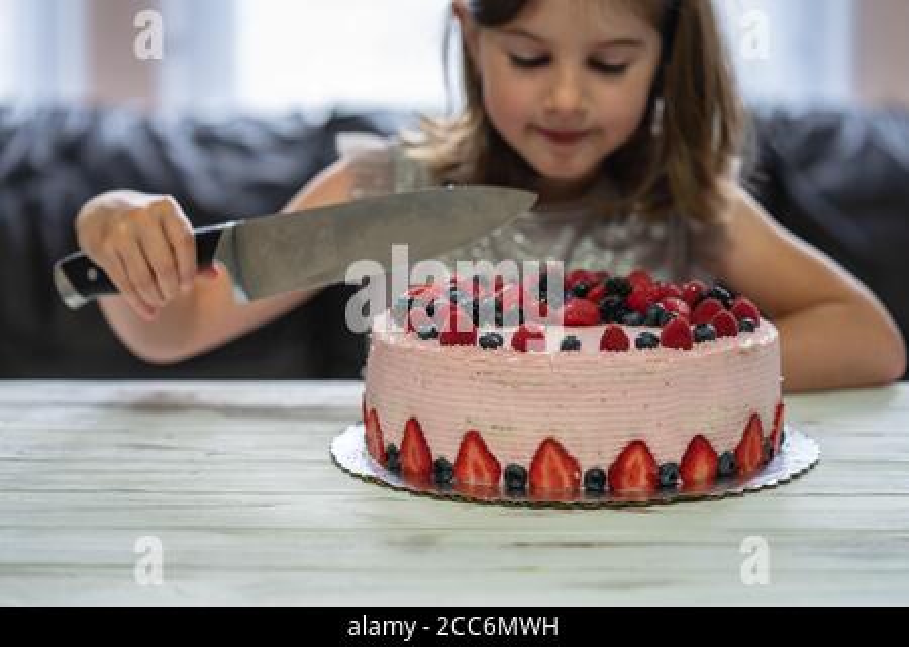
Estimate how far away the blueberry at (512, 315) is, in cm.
119.2
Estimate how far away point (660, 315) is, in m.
1.175
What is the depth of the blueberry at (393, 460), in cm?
117.5
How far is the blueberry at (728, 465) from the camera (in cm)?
113.5
